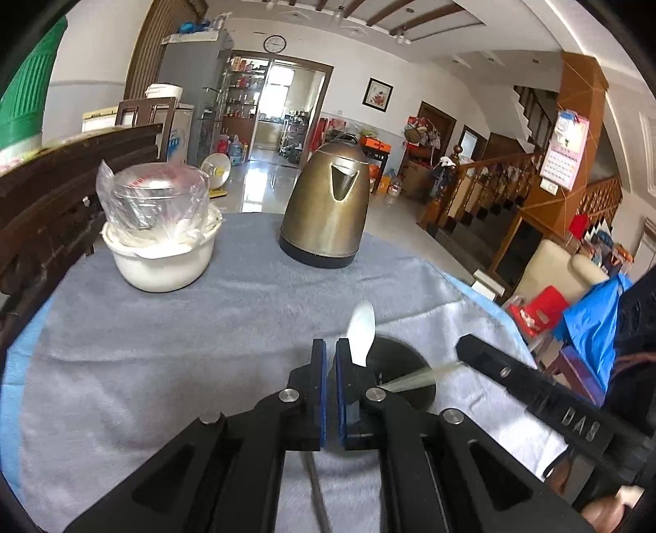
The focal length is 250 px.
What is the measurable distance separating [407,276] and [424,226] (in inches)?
115.31

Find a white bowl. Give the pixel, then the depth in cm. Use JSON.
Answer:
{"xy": [163, 263], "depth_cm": 25.6}

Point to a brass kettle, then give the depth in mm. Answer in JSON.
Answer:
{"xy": [328, 204], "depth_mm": 399}

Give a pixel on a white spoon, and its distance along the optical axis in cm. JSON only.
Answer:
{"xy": [361, 328], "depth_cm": 18.3}

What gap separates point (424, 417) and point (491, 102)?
583.1 centimetres

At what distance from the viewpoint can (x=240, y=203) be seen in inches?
88.21

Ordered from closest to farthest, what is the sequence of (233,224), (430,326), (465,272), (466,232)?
(430,326) → (233,224) → (465,272) → (466,232)

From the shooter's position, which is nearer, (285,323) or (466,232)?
(285,323)

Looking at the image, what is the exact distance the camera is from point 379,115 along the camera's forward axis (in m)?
3.79

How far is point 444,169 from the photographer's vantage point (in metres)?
2.65

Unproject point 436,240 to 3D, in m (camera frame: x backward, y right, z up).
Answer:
(-2.871, 1.331, 0.491)

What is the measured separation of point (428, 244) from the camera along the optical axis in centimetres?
264.6

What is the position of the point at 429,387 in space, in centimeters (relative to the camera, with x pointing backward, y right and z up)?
(-17.1, 7.8, -8.2)

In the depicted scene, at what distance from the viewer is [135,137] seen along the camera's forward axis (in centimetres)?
41.9

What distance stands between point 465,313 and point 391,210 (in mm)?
3224

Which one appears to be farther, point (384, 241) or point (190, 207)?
point (384, 241)

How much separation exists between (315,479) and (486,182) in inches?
145.30

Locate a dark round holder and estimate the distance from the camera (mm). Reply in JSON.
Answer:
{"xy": [395, 354], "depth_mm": 194}

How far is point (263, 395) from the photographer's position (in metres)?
0.23

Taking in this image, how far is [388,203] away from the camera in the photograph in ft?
12.09

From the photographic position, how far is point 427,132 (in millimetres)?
4039
